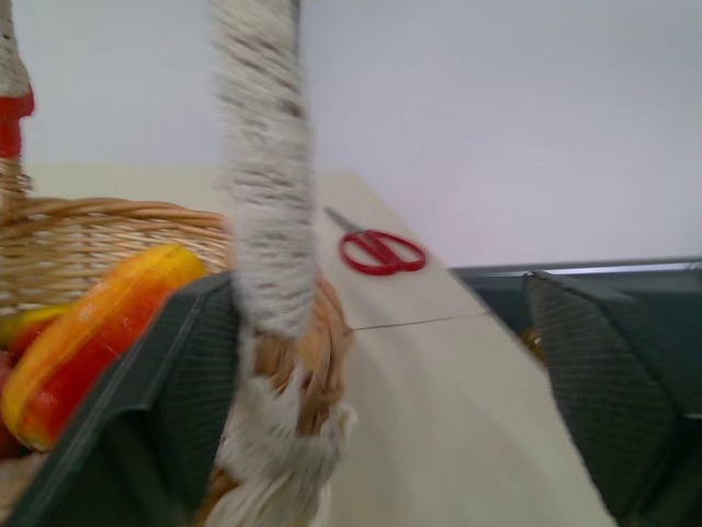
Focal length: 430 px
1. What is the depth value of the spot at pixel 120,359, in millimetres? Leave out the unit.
64
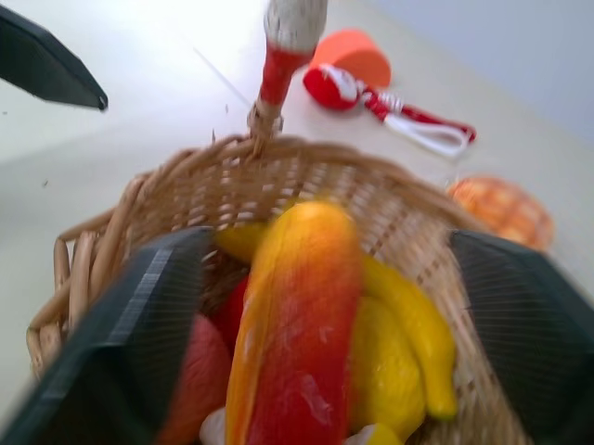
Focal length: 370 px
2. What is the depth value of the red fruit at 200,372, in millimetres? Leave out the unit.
151
